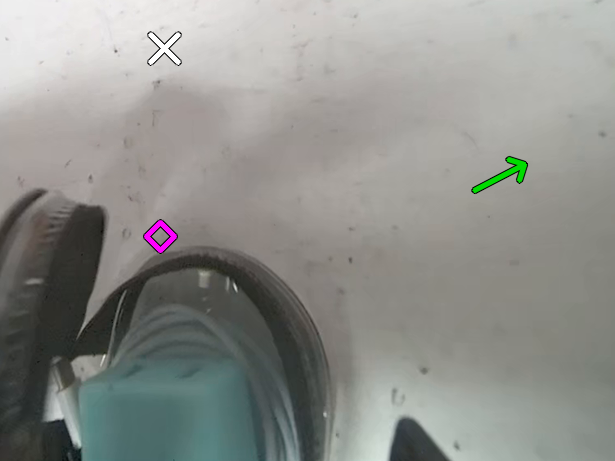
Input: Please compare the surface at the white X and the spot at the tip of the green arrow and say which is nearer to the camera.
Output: the spot at the tip of the green arrow
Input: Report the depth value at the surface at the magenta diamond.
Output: 0.176 metres
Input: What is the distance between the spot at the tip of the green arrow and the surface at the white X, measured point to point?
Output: 0.113 metres
